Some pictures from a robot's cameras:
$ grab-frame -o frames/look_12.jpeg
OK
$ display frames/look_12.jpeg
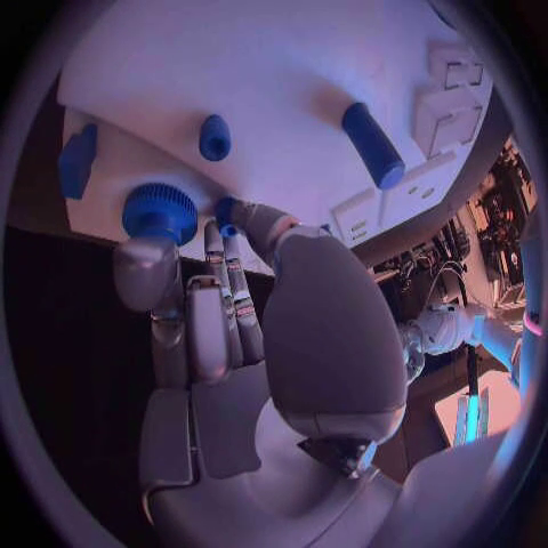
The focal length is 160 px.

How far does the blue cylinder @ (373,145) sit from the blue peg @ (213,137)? 6.5 centimetres
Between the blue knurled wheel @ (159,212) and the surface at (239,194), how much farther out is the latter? 2.5 centimetres
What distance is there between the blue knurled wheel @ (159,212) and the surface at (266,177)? 7.3 centimetres
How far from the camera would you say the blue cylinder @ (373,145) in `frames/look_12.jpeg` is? 4.9 centimetres
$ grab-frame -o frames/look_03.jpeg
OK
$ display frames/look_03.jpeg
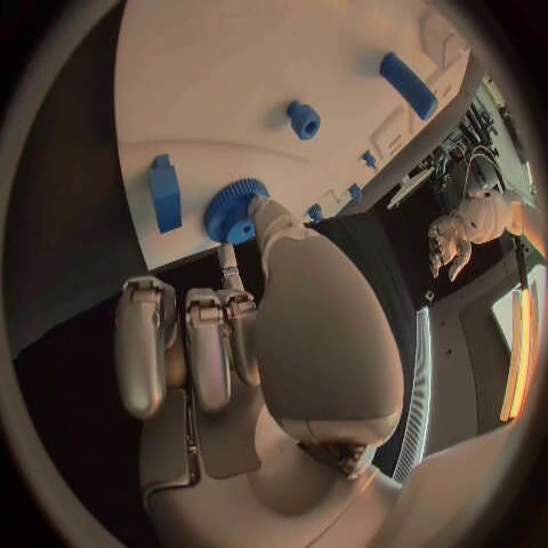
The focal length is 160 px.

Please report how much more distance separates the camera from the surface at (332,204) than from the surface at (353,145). 13.4 centimetres
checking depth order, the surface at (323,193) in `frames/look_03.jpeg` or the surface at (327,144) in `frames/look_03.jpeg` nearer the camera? The surface at (327,144) in `frames/look_03.jpeg`
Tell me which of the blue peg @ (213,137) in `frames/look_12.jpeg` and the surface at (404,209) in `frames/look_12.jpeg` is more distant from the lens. The surface at (404,209) in `frames/look_12.jpeg`
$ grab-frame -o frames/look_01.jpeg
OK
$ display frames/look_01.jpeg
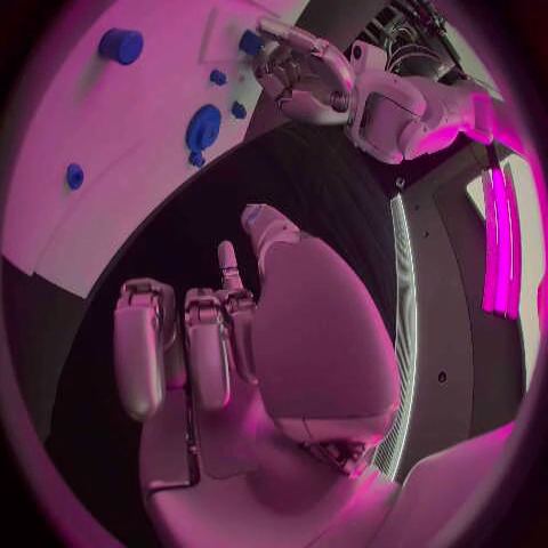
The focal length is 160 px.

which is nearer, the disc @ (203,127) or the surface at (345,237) The disc @ (203,127)
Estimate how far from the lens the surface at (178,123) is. 13.9 centimetres
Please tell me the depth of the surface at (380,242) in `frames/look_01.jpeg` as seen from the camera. 137.7 centimetres
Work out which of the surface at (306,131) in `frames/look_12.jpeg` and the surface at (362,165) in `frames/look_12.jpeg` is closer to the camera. The surface at (306,131) in `frames/look_12.jpeg`
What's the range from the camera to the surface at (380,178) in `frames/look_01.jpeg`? 194.7 centimetres
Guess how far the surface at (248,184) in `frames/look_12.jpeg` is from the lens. 9.9 centimetres
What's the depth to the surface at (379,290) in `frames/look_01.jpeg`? 115.4 centimetres
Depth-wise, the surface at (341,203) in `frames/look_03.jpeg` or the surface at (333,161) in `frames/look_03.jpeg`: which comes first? The surface at (333,161) in `frames/look_03.jpeg`
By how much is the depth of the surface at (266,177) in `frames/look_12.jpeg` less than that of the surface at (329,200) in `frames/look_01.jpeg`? 97.6 centimetres
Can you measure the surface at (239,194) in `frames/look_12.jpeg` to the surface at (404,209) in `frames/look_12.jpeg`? 24.0 centimetres
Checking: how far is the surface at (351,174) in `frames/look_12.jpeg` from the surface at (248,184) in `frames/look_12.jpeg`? 8.4 centimetres
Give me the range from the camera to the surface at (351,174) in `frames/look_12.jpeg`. 10.9 centimetres
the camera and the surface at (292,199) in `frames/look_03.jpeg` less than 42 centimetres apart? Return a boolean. True
